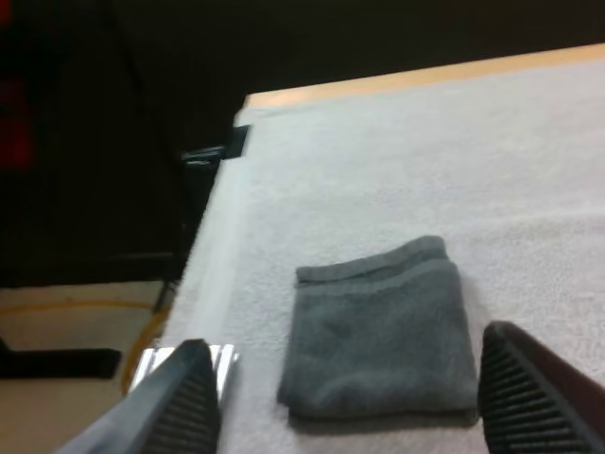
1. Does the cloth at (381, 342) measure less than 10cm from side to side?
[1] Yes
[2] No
2
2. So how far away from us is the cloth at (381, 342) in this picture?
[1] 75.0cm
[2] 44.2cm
2
